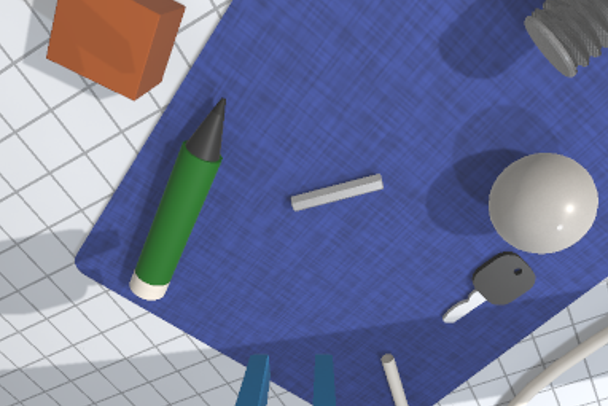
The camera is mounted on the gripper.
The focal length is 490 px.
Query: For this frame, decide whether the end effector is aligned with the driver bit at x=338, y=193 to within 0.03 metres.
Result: yes
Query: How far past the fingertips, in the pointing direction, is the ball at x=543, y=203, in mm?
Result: 76
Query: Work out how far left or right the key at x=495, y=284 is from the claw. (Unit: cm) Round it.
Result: 9 to the right
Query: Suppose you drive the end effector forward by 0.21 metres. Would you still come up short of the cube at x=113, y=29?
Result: no
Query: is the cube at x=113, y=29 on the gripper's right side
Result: no
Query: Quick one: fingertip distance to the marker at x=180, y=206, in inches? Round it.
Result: 4
